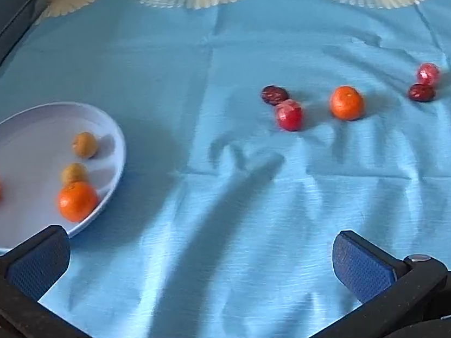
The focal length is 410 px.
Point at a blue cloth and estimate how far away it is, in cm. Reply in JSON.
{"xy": [212, 238], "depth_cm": 34.0}
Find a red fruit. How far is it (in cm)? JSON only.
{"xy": [287, 114], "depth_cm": 41.6}
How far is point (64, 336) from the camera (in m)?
0.06
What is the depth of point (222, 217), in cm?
35.4
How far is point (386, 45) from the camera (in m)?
0.50
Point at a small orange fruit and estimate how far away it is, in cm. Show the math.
Location: (76, 199)
Edges: (61, 215), (91, 185)
Apparent size = √((91 − 61)² + (215 − 185)²) = 42 px
True size ≈ 4.0 cm
Depth = focal length × true size ÷ apparent size = 410 × 4.0 ÷ 42 = 39.0 cm
